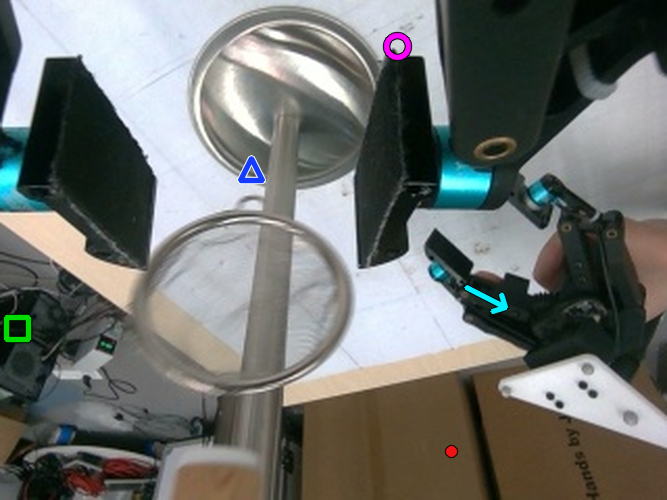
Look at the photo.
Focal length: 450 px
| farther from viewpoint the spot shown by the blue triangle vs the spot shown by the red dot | The spot shown by the red dot. |
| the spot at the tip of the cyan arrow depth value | 32.3 centimetres. |
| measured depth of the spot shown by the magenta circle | 30.6 centimetres. |
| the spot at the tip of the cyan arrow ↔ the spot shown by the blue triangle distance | 22.2 centimetres. |
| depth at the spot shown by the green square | 145.9 centimetres. |
